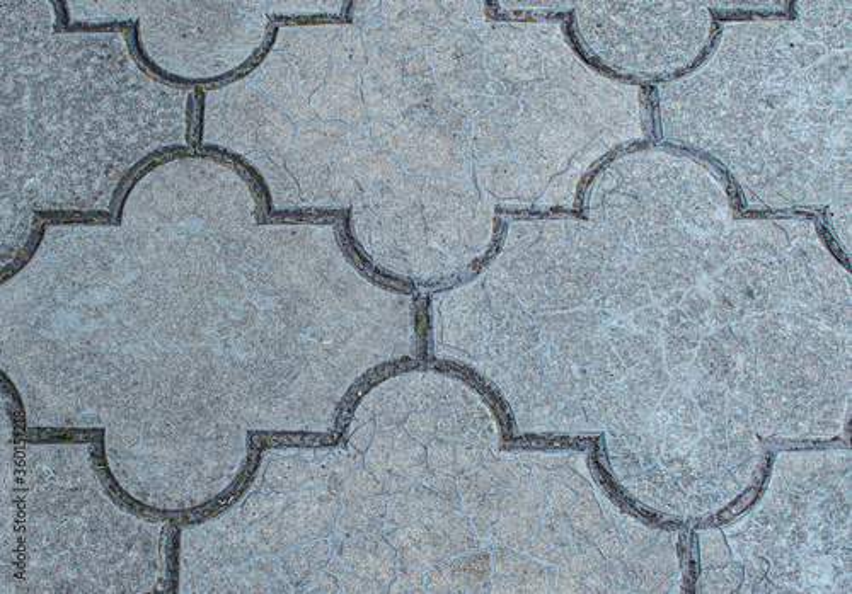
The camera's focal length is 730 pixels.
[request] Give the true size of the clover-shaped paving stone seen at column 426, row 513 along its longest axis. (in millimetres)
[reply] roughly 260 mm
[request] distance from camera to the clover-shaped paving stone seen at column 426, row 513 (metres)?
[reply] roughly 0.396 m
